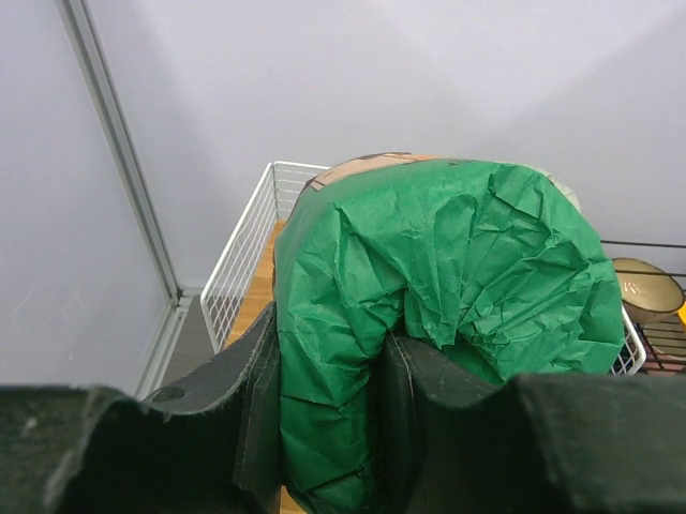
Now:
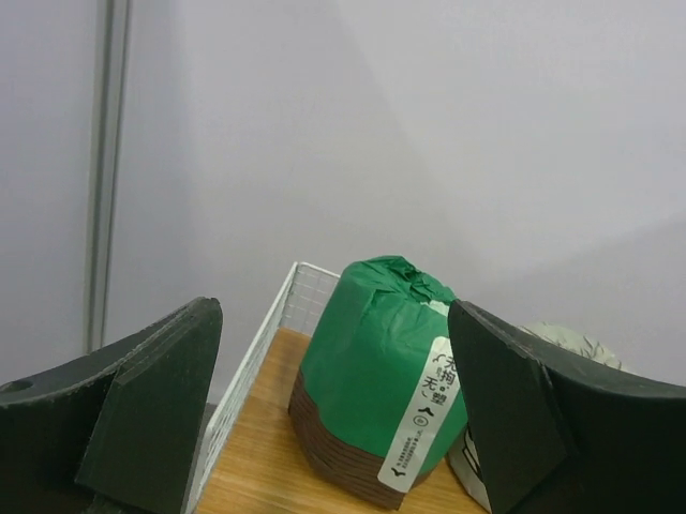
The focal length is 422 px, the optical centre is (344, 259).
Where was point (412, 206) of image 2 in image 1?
[393, 74]
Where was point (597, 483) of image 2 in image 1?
on the gripper
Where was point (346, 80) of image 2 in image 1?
out of view
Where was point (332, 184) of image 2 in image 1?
[312, 75]
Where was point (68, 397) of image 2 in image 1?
on the gripper
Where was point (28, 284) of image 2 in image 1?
[93, 235]
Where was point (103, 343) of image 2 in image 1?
[173, 268]
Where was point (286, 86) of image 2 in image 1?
out of view
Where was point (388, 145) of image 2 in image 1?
[352, 18]
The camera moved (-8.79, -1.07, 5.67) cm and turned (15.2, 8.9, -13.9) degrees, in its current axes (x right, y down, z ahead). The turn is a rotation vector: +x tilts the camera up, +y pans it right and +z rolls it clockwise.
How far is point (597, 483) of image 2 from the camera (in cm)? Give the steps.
Same point in image 1: it moves with the camera, so can't triangulate
Estimated depth ≈ 6.8 cm
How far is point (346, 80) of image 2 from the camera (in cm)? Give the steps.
Same point in image 1: out of view, so can't triangulate
Estimated depth ≈ 57.5 cm
